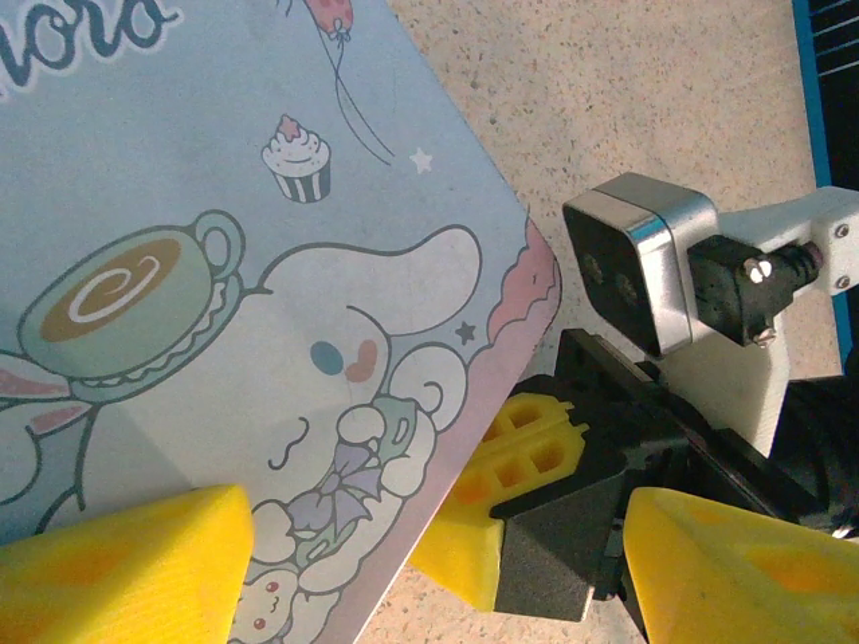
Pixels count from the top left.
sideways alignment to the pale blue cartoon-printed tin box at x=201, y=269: Left 1.6 inches
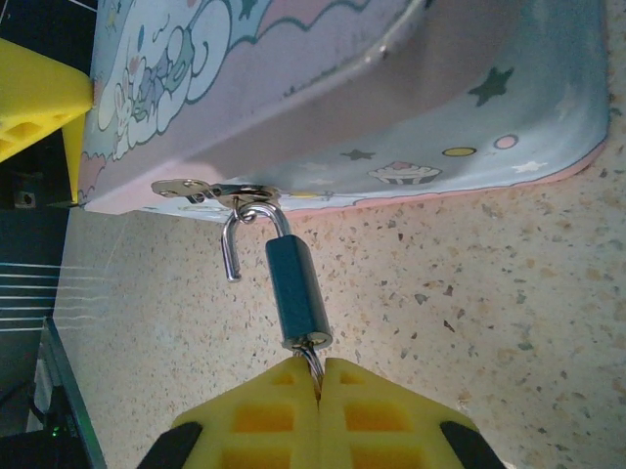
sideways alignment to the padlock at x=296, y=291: Left 0.2 inches
